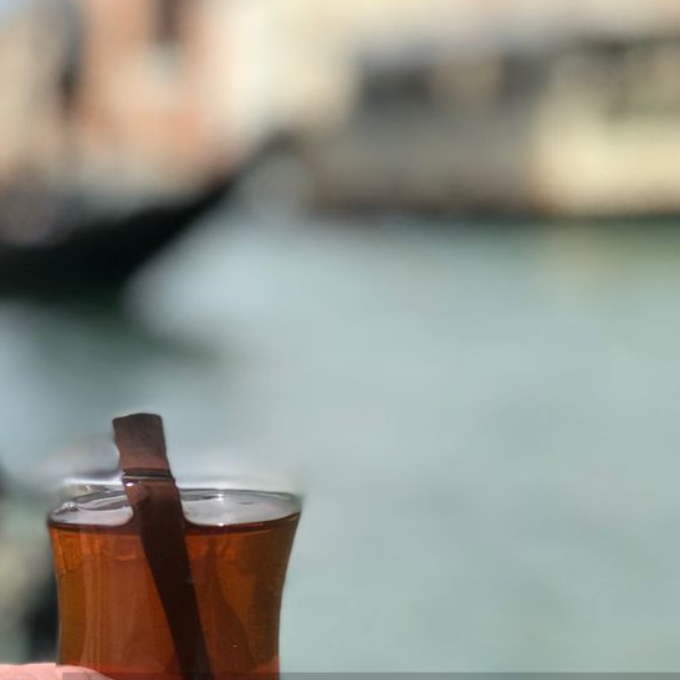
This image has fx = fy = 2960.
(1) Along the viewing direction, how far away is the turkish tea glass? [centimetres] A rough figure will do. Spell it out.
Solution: sixty-three centimetres
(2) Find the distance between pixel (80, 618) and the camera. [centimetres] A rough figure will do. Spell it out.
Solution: sixty-five centimetres
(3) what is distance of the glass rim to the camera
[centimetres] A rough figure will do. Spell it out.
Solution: sixty-four centimetres
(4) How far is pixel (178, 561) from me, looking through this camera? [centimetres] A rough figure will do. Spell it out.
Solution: sixty-one centimetres
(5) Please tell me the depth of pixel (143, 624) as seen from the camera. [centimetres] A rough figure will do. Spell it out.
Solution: sixty-three centimetres
